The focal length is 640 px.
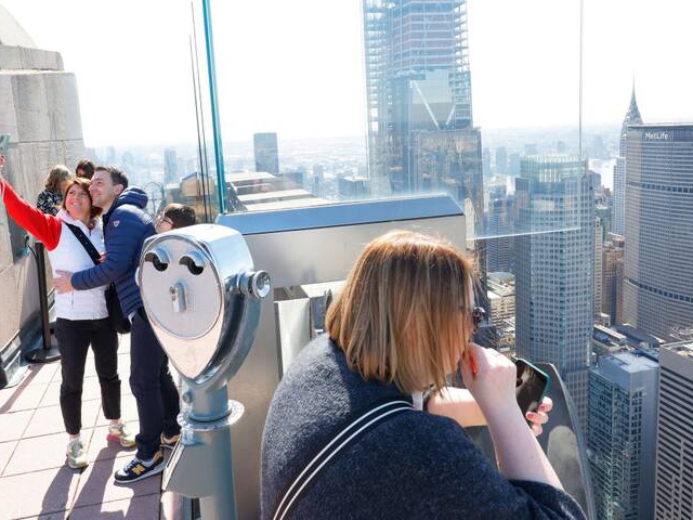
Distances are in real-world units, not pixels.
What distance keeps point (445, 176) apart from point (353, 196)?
1.05ft

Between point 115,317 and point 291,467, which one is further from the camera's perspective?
point 115,317

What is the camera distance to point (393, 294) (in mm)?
940

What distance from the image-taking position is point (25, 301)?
4.74 metres

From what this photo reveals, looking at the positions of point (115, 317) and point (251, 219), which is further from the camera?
point (115, 317)

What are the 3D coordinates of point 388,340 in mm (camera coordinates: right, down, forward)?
(59, 114, 912)

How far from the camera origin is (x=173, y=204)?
9.14 feet

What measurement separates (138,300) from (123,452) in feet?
2.97

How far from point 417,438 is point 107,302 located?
234cm

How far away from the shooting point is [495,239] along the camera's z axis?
218 centimetres

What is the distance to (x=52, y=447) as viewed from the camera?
3203 millimetres

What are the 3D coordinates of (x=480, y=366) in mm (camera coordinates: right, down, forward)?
(207, 165, 994)

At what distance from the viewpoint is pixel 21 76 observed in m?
5.04

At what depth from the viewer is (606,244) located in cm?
1972

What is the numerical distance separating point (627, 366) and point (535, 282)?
15642mm

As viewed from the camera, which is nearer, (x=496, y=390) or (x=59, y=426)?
(x=496, y=390)

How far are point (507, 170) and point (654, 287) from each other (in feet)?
87.2

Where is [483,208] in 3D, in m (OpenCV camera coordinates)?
(0.46, -0.17, 2.17)

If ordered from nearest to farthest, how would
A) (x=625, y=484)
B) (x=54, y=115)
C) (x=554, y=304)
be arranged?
(x=554, y=304) → (x=54, y=115) → (x=625, y=484)

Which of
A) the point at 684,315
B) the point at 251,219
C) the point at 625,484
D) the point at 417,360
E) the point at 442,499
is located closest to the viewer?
the point at 442,499

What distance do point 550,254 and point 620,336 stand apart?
18409 millimetres

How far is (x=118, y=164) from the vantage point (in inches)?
139

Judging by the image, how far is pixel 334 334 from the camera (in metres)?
1.01
